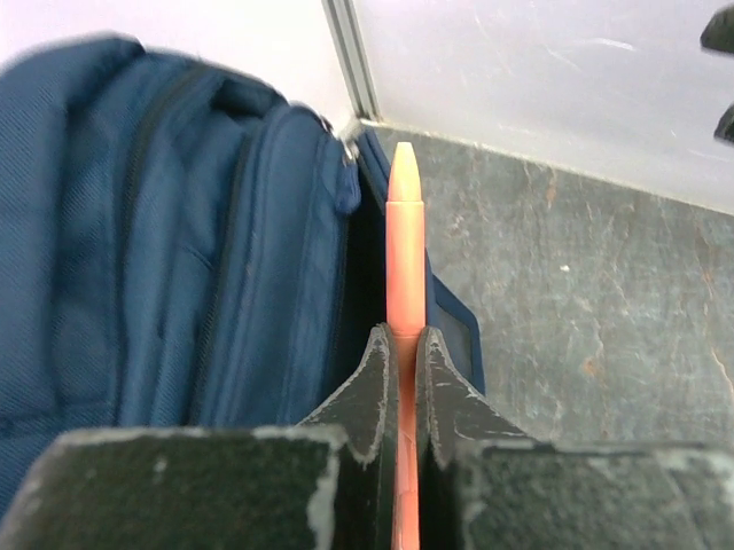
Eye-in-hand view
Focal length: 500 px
Q: closer to camera: the spot at pixel (109, 195) or the spot at pixel (609, 300)? Tell me briefly.
A: The spot at pixel (109, 195) is nearer the lens.
Q: closer to camera: the spot at pixel (127, 29) or the spot at pixel (197, 369)? Tell me briefly.
A: The spot at pixel (197, 369) is nearer the lens.
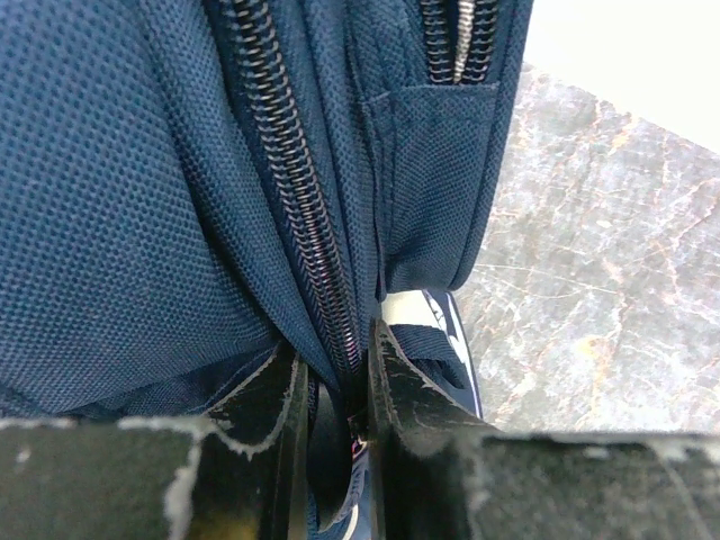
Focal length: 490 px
Q: closer to camera: the spot at pixel (574, 363) or the spot at pixel (273, 183)? Tell me briefly.
A: The spot at pixel (273, 183) is nearer the lens.
Q: closer to camera: the spot at pixel (246, 127) or the spot at pixel (371, 152)? Tell me briefly.
A: The spot at pixel (246, 127) is nearer the lens.
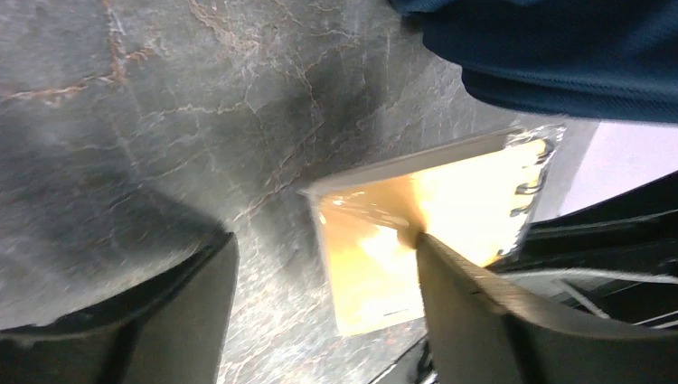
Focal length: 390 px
Q: closer to camera: the spot at pixel (77, 175) or the spot at pixel (335, 237)? Tell me briefly.
A: The spot at pixel (77, 175) is nearer the lens.
Q: closer to camera: the spot at pixel (262, 380) or the spot at pixel (655, 42)? Tell me briefly.
A: The spot at pixel (655, 42) is nearer the lens.
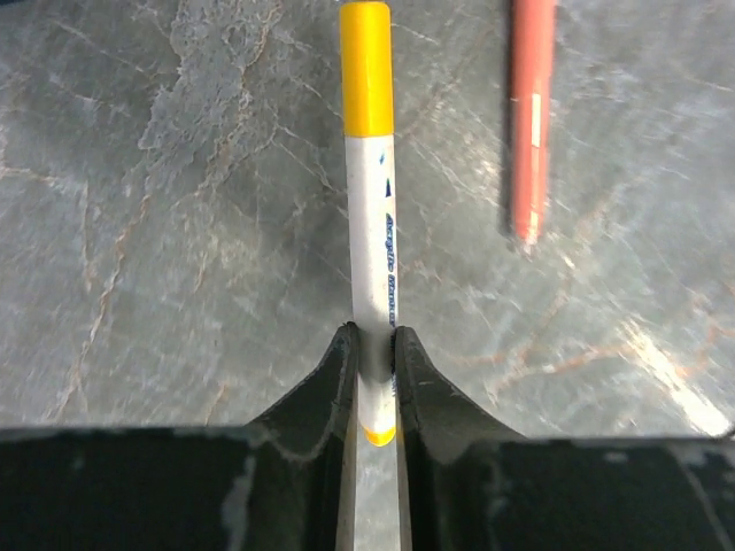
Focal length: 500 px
Q: closer to camera: the spot at pixel (458, 66) or the spot at pixel (521, 336)? Tell me briefly.
A: The spot at pixel (458, 66) is nearer the lens.
